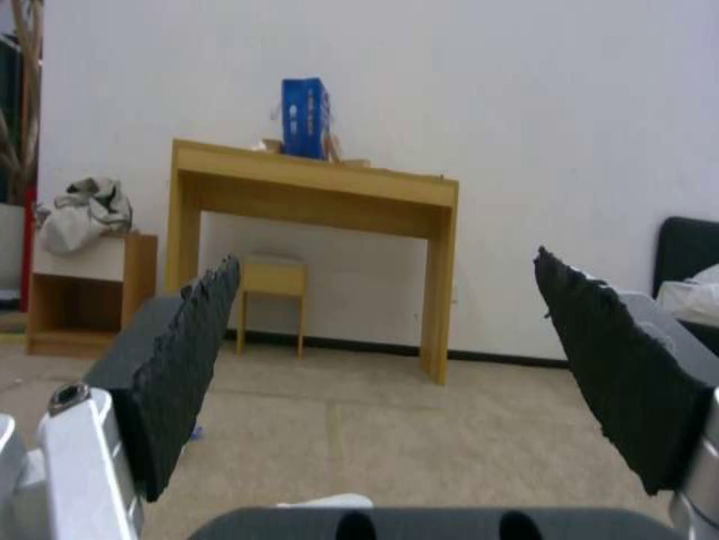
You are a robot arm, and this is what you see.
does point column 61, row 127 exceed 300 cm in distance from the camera no
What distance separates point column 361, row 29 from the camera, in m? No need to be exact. approx. 2.23 m
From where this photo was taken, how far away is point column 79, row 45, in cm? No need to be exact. approx. 208 cm
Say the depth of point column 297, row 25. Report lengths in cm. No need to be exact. approx. 219 cm
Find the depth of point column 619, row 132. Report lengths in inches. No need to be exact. approx. 94 in
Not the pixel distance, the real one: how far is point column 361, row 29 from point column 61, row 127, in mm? approx. 1794 mm
